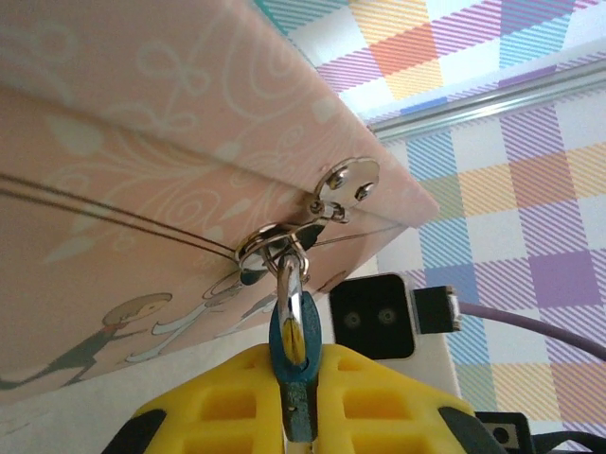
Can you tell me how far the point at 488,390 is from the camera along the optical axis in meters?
0.63

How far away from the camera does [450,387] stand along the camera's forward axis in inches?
6.96

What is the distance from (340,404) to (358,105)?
0.70 meters

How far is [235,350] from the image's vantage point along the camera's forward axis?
0.28 metres

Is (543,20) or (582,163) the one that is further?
(582,163)

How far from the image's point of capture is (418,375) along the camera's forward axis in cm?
17.9

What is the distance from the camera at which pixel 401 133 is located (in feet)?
2.50

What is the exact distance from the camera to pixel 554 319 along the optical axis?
0.61 m

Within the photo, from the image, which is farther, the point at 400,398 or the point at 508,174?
the point at 508,174

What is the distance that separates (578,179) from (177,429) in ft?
2.51

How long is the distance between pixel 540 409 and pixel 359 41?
64.4 cm

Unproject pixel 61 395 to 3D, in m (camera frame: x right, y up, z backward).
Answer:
(-0.105, -0.074, -0.163)

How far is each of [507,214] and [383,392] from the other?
701 mm

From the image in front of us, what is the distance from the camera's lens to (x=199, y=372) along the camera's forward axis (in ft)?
0.80

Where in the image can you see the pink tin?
[142, 142]

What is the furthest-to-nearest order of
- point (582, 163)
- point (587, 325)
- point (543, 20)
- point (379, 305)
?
point (582, 163)
point (587, 325)
point (543, 20)
point (379, 305)

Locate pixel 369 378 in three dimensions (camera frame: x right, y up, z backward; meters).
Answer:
(0.014, -0.030, -0.073)

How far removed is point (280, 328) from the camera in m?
0.08
